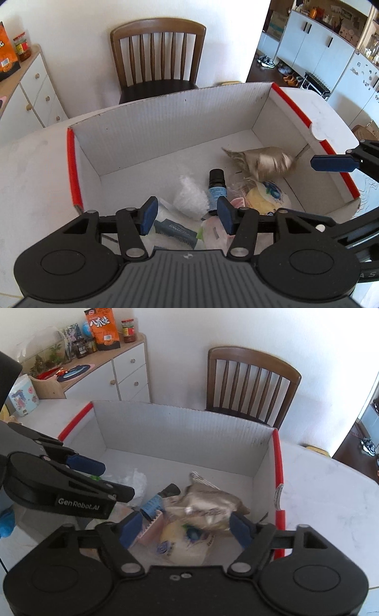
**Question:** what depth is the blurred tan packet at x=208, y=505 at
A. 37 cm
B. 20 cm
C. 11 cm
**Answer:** B. 20 cm

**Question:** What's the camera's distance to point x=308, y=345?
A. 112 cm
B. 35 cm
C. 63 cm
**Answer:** C. 63 cm

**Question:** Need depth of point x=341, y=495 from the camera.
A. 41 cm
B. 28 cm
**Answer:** B. 28 cm

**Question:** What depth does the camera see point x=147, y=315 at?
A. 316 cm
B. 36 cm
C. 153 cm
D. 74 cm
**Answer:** D. 74 cm

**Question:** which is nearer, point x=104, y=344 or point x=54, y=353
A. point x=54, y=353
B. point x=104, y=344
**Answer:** A. point x=54, y=353

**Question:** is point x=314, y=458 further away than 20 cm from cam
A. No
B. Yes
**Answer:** B. Yes

